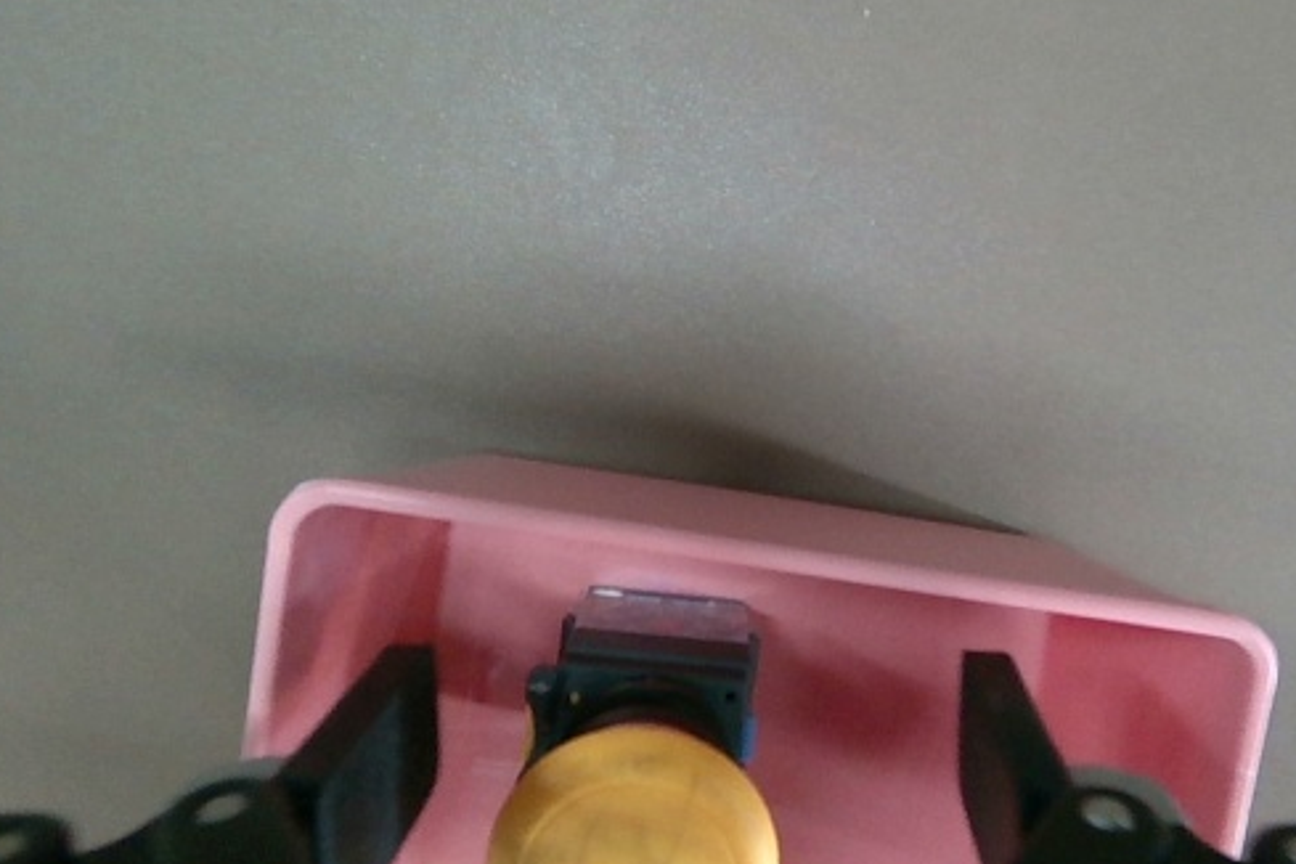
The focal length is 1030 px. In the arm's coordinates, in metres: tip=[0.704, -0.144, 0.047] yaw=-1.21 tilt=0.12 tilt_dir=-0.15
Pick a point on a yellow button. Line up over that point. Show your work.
Yellow button: at (640, 841)
Where the gripper would land: (707, 687)
Error right in the picture ~ -0.009 m
Error up in the picture ~ -0.007 m
Picture right, in the arm's axes = (cos(yaw), sin(yaw)) = (cos(-1.21), sin(-1.21)) = (0.353, -0.936)
Picture up, in the arm's axes = (-sin(yaw), cos(yaw)) = (0.936, 0.353)
Move = error right * picture right + error up * picture up = -0.009 * (0.353, -0.936) + (-0.007) * (0.936, 0.353) = (-0.010, 0.006) m
Goal = tip + move = (0.704, -0.144) + (-0.010, 0.006) = (0.694, -0.138) m
Length of the move = sqrt((-0.010)**2 + 0.006**2) = 0.012 m
Lined up before the move (within 0.02 m)? 0.012 < 0.02, so yes
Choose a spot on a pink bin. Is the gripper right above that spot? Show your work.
Pink bin: at (796, 563)
Where the gripper would land: (707, 687)
Error right in the picture ~ 0.013 m
Error up in the picture ~ 0.023 m
Picture right, in the arm's axes = (cos(yaw), sin(yaw)) = (cos(-1.21), sin(-1.21)) = (0.353, -0.936)
Picture up, in the arm's axes = (-sin(yaw), cos(yaw)) = (0.936, 0.353)
Move = error right * picture right + error up * picture up = 0.013 * (0.353, -0.936) + 0.023 * (0.936, 0.353) = (0.026, -0.004) m
Goal = tip + move = (0.704, -0.144) + (0.026, -0.004) = (0.730, -0.148) m
Length of the move = sqrt(0.026**2 + (-0.004)**2) = 0.026 m
Lined up (within 0.02 m)? 0.026 >= 0.02, so no
